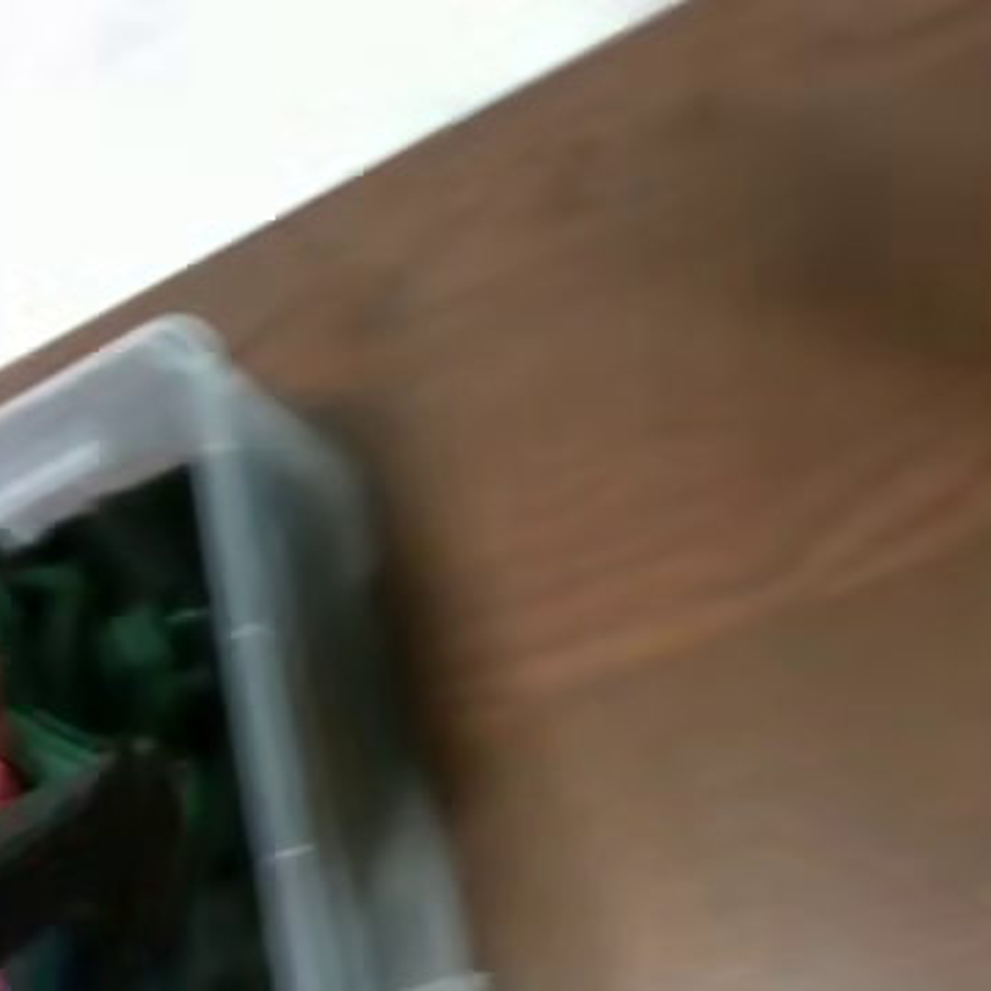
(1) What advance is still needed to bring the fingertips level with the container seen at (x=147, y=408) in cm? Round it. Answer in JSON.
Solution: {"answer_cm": 30}
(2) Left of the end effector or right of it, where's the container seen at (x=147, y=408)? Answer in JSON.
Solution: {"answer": "left"}
